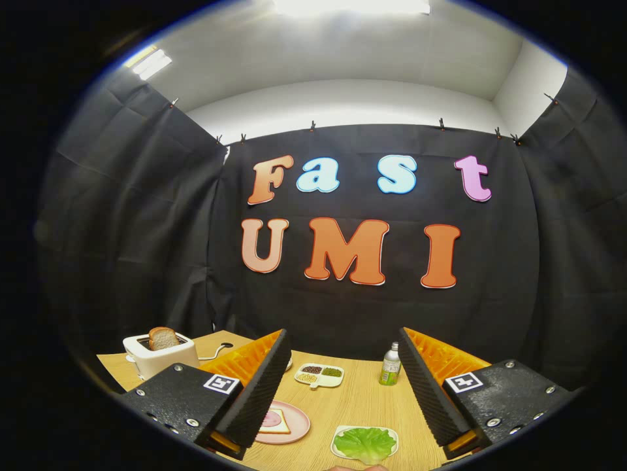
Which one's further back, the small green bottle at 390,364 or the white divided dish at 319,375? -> white divided dish
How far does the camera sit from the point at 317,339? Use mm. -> 915
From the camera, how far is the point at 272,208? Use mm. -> 1178
